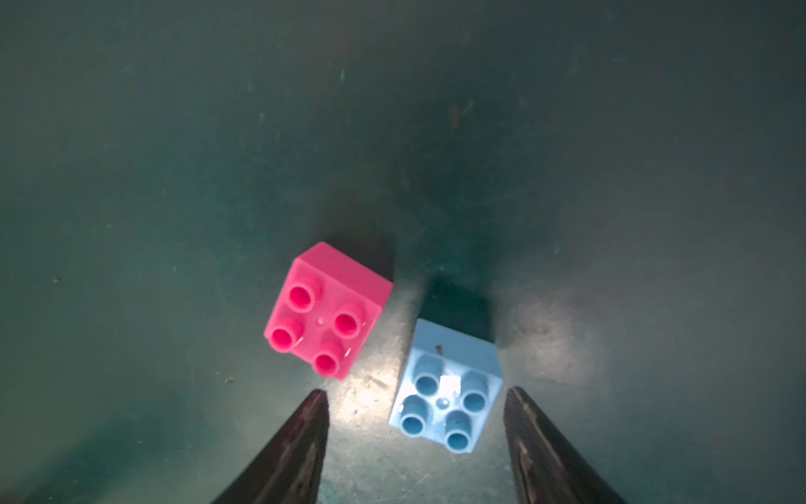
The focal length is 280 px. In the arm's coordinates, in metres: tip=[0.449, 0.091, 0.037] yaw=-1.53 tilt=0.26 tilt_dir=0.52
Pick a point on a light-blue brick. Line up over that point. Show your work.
Light-blue brick: pixel (451, 382)
Spot straight below the gripper: (408, 403)
Error right in the image ≈ 0.014 m
Error up in the image ≈ 0.007 m
Image right, in the arm's axes = (cos(yaw), sin(yaw)) = (cos(-1.53), sin(-1.53)) = (0.041, -0.999)
Image up, in the arm's axes = (-sin(yaw), cos(yaw)) = (0.999, 0.041)
Move = error right × image right + error up × image up = 0.014 × (0.041, -0.999) + 0.007 × (0.999, 0.041) = (0.008, -0.014) m
Goal = tip + move = (0.449, 0.091) + (0.008, -0.014) = (0.457, 0.077) m
Distance to move = √(0.008² + (-0.014)²) = 0.016 m
Already lined up (within 0.02 m)? 0.016 < 0.02, so yes
